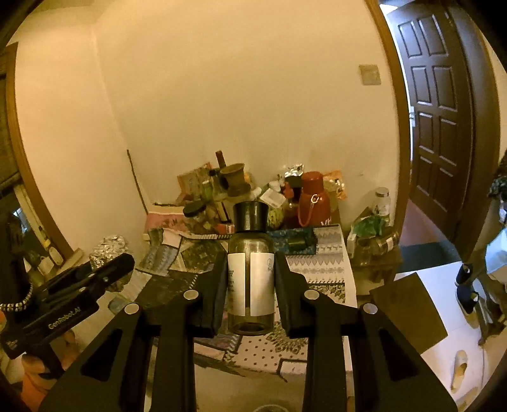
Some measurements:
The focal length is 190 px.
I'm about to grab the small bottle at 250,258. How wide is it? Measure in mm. 25mm.
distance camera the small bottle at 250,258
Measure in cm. 10.3cm.
